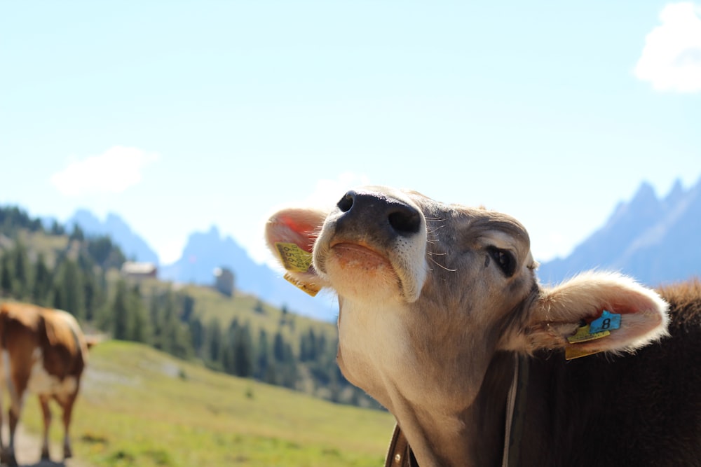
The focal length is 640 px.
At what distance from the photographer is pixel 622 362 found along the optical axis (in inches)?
157

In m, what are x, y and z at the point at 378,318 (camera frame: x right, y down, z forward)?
(0.16, 0.46, 3.48)

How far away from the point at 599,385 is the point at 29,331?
14.5 metres

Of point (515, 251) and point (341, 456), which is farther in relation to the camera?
point (341, 456)

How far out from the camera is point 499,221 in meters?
3.87

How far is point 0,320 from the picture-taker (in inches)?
590

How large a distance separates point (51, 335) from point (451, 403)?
14.4 metres

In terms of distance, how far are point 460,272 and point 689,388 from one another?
5.04 ft

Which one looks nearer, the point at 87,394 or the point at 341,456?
the point at 341,456

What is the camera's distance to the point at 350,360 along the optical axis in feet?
12.6

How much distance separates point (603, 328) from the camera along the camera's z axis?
3570mm

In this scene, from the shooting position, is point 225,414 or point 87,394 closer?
point 87,394

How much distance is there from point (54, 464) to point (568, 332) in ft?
48.1

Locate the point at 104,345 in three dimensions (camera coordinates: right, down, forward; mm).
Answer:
(-23950, 10933, 61906)

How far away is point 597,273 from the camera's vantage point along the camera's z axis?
3.88 m

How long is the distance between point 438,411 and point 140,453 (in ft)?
51.3

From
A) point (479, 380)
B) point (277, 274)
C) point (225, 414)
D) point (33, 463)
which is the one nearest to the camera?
point (479, 380)

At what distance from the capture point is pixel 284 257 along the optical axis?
14.3 ft

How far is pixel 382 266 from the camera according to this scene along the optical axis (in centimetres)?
317

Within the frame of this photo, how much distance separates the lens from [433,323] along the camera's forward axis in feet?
11.8

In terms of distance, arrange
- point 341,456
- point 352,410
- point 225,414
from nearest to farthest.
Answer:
point 341,456, point 225,414, point 352,410

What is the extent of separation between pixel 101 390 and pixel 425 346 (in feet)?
137

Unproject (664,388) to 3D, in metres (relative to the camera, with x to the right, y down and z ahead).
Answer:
(1.89, 0.93, 3.81)
